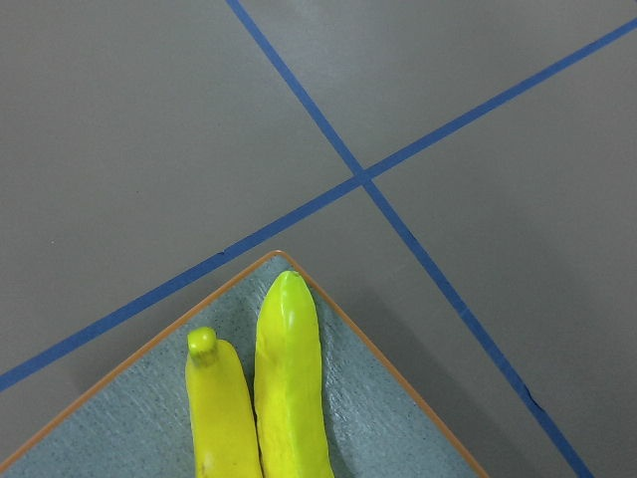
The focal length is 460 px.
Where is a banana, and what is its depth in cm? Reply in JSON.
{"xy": [222, 418], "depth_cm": 24.5}
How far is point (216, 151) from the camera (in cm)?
38.7
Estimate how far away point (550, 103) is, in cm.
44.8
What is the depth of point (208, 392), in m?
0.246
